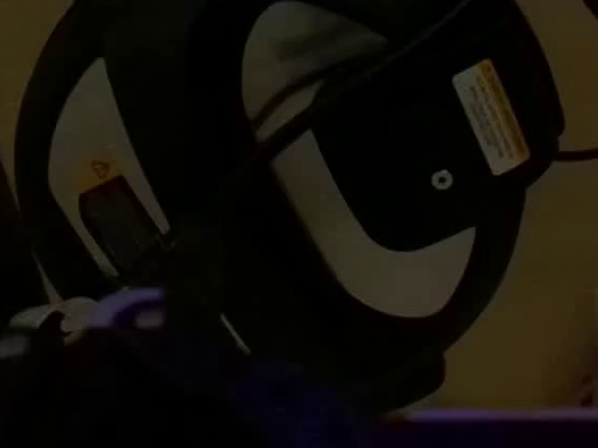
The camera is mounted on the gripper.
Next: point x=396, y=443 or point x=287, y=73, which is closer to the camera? Point x=396, y=443.
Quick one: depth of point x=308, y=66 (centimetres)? Roughly 34.9 cm.
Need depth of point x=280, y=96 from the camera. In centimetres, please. Roughly 35.5 cm.
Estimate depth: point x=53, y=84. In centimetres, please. Roughly 36.8 cm.
